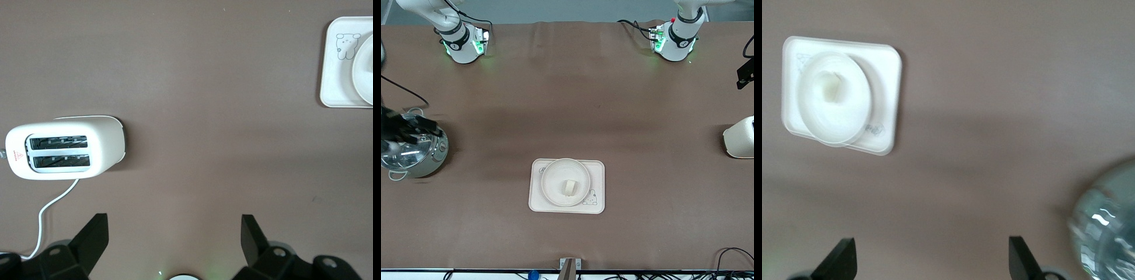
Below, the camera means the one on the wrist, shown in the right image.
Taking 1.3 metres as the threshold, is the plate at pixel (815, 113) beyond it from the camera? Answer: nope
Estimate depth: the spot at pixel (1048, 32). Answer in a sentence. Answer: The distance between the camera and the spot at pixel (1048, 32) comes out to 0.423 metres.
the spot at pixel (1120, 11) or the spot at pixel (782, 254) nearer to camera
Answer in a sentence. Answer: Of the spot at pixel (1120, 11) and the spot at pixel (782, 254), nearest the camera position is the spot at pixel (1120, 11).
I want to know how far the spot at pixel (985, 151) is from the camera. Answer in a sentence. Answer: The distance from the camera to the spot at pixel (985, 151) is 0.482 metres.
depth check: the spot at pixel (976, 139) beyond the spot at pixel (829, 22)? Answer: nope
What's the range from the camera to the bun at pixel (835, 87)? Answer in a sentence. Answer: In this image, the depth of the bun at pixel (835, 87) is roughly 0.565 metres.
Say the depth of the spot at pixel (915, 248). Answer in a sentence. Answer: In camera coordinates, the spot at pixel (915, 248) has a depth of 0.557 metres.
